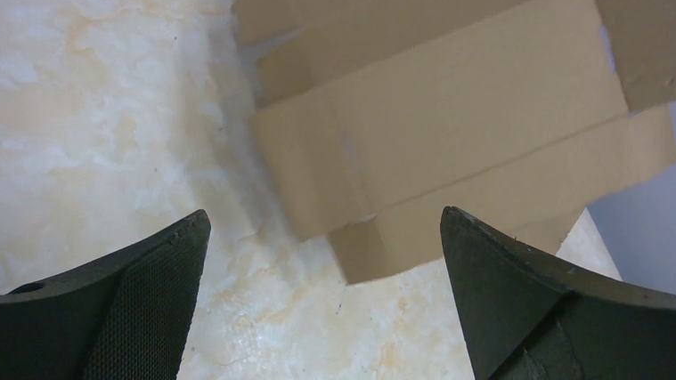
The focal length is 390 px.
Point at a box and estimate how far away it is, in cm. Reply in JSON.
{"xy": [463, 79], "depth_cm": 23.9}
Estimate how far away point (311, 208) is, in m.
0.250
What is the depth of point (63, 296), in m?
0.067
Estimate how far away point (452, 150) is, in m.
0.243
